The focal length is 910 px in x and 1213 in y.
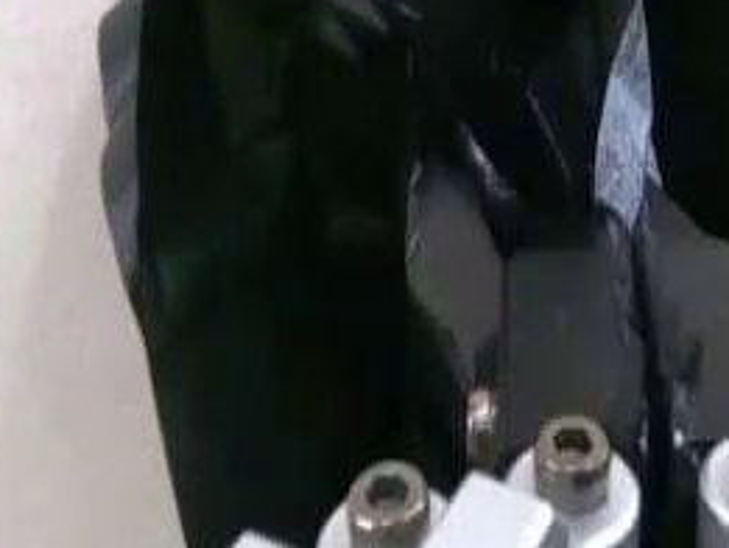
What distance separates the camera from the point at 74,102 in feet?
0.955

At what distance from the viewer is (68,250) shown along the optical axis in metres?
0.300

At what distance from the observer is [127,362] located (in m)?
0.314

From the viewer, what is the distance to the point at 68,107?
291 mm

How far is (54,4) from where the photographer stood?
11.16 inches
